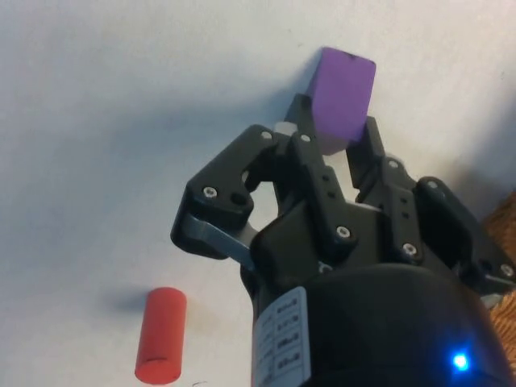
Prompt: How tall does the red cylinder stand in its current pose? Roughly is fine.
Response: About 0.06 metres.

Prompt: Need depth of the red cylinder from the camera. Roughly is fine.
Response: About 0.31 metres.

